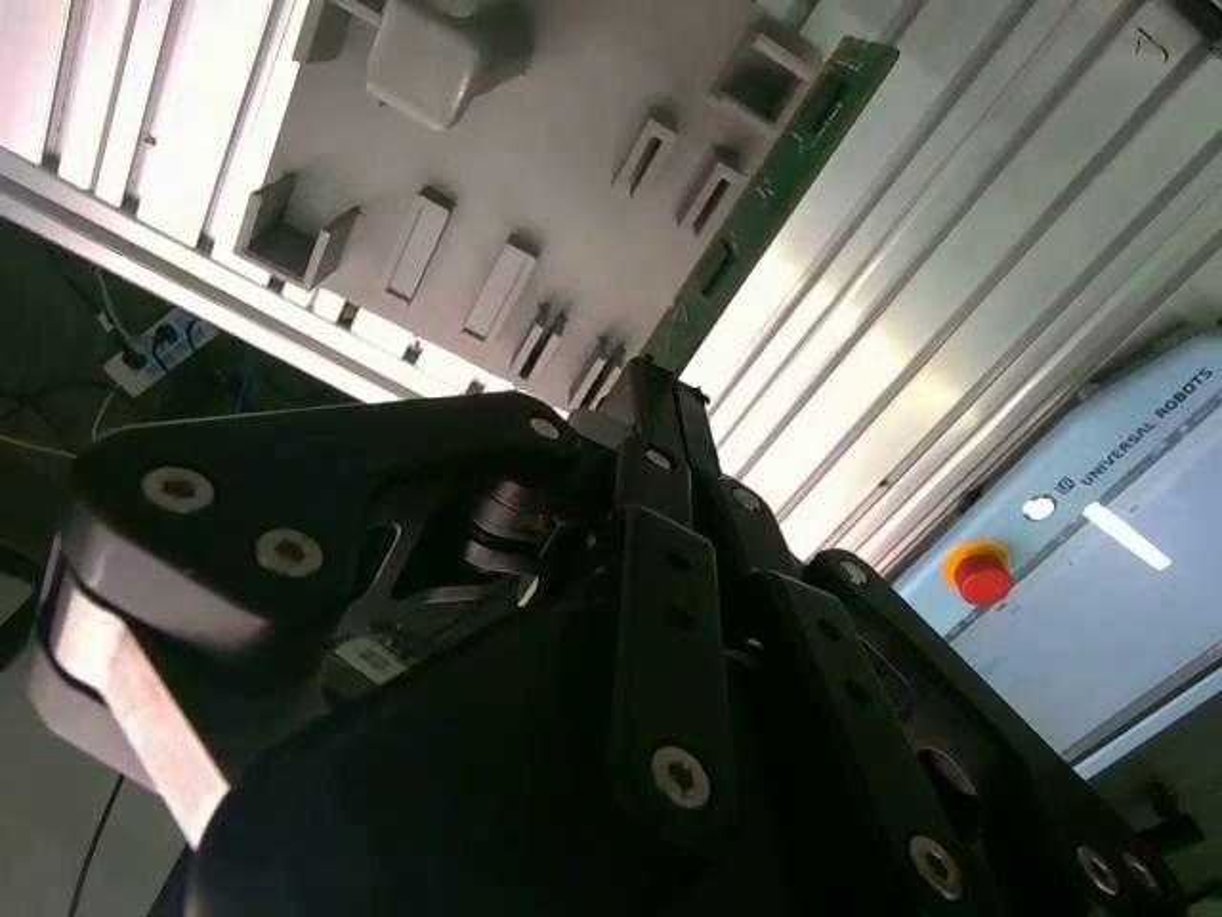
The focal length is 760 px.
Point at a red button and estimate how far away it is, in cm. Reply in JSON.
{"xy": [982, 577], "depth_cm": 42.2}
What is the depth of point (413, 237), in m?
0.371
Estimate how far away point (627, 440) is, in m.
0.128
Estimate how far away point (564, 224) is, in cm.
37.5
